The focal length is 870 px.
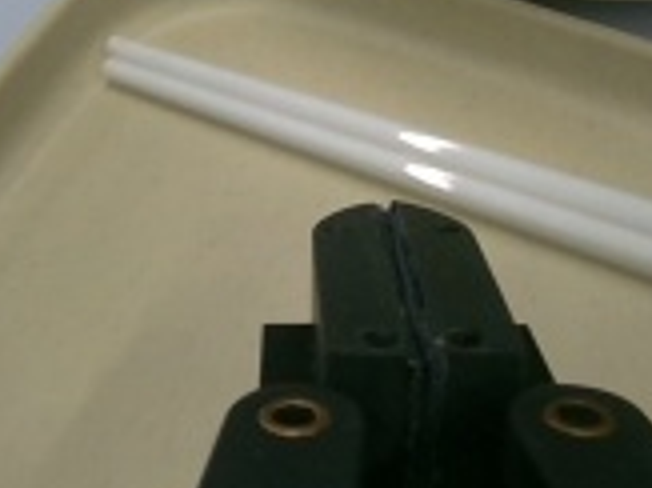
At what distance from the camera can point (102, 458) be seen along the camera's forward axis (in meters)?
0.120

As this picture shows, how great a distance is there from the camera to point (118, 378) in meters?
0.125

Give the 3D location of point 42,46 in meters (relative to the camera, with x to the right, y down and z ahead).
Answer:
(-0.049, -0.034, 0.146)

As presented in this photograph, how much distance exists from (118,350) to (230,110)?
0.046m

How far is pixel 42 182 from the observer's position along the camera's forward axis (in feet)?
0.465

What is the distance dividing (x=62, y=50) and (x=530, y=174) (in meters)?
0.082

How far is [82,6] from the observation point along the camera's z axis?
0.150 meters

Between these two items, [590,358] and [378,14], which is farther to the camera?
[378,14]

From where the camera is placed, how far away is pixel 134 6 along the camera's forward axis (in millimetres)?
156

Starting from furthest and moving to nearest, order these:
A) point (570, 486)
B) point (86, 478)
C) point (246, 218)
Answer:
point (246, 218) → point (86, 478) → point (570, 486)

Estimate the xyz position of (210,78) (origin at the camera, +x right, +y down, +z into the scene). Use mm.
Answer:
(-20, -29, 151)

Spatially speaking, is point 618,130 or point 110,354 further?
point 618,130

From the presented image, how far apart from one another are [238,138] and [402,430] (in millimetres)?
84

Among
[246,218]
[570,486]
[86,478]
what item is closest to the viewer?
[570,486]

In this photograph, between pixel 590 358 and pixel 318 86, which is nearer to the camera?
pixel 590 358

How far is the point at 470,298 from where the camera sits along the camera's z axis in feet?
0.257

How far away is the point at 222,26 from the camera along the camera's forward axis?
0.158 m

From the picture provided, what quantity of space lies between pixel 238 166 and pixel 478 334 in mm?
78

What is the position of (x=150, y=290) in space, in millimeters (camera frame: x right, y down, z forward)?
(-27, 7, 132)

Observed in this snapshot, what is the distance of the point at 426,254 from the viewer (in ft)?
0.279

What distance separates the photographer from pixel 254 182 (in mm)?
142

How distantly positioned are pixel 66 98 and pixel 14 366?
0.049 metres

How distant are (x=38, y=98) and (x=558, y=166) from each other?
88 millimetres
